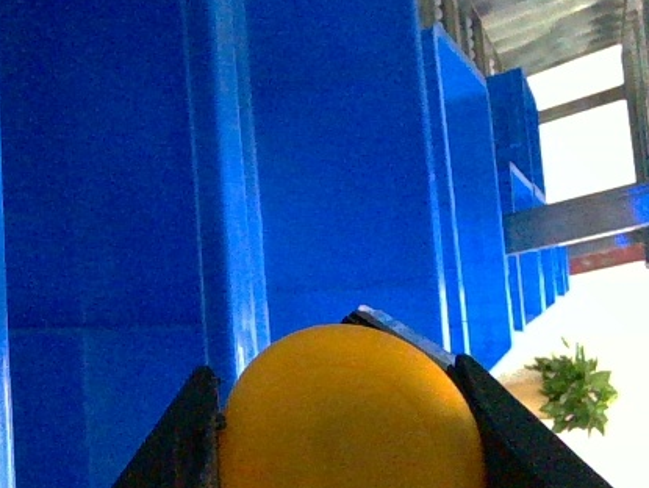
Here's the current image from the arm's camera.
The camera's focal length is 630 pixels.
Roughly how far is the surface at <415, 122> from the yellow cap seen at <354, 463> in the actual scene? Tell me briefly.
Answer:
Approximately 46.6 cm.
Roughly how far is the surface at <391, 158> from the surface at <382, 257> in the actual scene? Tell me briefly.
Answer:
Approximately 8.2 cm.
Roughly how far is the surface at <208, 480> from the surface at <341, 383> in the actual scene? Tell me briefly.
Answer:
Approximately 2.1 cm.
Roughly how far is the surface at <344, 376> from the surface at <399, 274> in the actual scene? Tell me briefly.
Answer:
Approximately 43.5 cm.
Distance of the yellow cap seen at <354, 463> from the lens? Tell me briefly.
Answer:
About 8.0 cm from the camera.
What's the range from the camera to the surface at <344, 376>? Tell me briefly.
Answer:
Maybe 8.4 cm.
